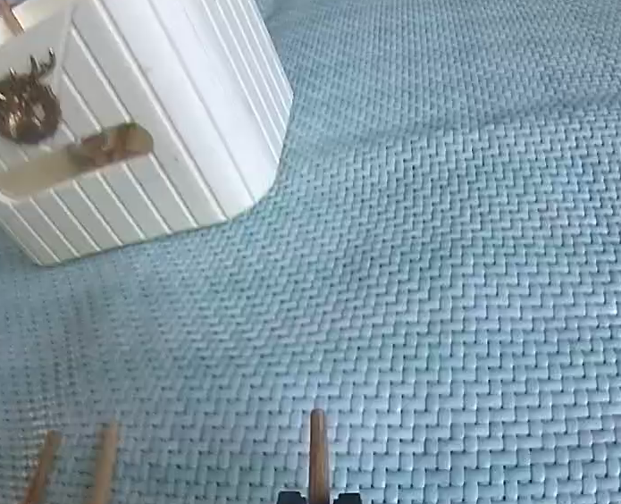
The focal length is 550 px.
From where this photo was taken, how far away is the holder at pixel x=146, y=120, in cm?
21.5 centimetres

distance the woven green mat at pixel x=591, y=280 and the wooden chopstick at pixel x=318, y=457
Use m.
0.116 metres

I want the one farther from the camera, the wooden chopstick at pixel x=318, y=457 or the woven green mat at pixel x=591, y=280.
the woven green mat

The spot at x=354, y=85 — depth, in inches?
12.5 inches

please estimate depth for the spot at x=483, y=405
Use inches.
6.2 inches

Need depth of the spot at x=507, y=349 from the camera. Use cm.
16.9 centimetres

